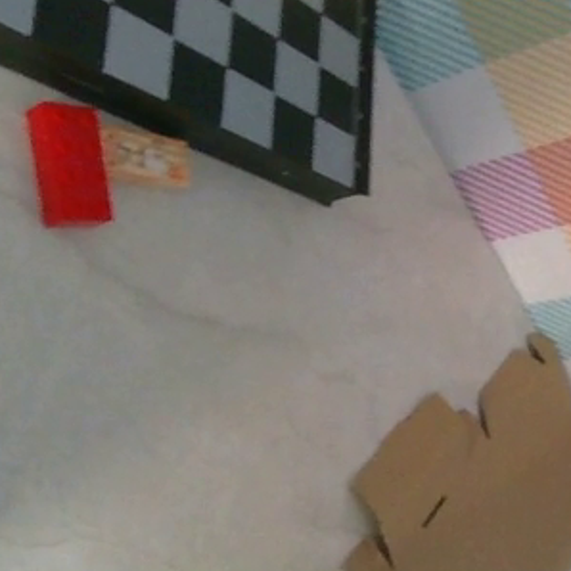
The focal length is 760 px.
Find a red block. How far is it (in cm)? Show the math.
Pixel: (73, 186)
Opposite edges: (61, 103), (79, 225)
Size in pixels = √((79 - 61)² + (225 - 103)²) = 123 px
Actual size ≈ 6.4 cm
Depth = focal length · actual size / size in pixels = 760 · 6.4 / 123 = 39.5 cm
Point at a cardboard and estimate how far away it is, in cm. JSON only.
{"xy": [478, 501], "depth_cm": 69.8}
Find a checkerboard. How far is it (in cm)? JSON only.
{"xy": [184, 2], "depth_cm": 44.1}
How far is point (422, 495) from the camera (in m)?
0.626
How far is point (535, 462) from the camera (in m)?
0.796
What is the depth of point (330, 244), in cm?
58.5
